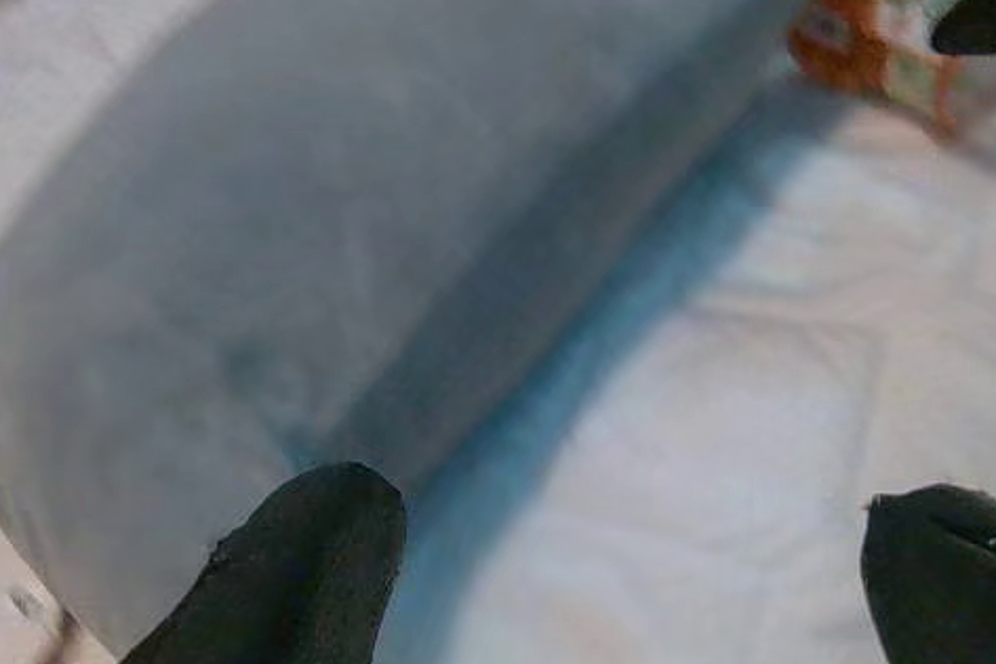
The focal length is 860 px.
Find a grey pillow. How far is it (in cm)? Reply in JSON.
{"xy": [329, 226], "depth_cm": 25.1}
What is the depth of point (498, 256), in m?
0.284
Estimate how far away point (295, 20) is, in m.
0.279
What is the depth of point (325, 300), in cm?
24.7
